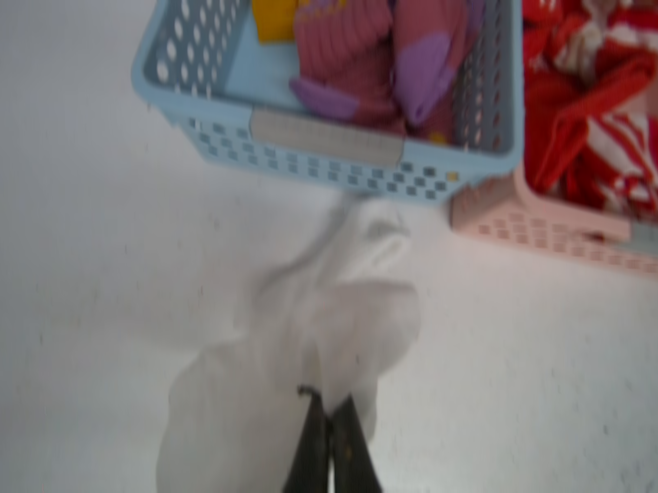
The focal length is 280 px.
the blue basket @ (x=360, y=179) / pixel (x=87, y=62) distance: 25.0 centimeters.
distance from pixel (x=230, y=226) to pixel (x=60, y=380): 14.0 centimeters.
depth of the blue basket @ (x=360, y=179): 19.9 centimeters.
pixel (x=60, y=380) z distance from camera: 17.8 centimeters.
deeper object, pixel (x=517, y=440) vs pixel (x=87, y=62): Pixel (x=87, y=62).
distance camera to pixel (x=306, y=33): 19.2 centimeters.
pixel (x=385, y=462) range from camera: 18.7 centimeters.
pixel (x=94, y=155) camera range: 21.2 centimeters.
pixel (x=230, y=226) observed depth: 21.1 centimeters.
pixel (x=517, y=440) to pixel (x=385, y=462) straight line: 9.6 centimeters.
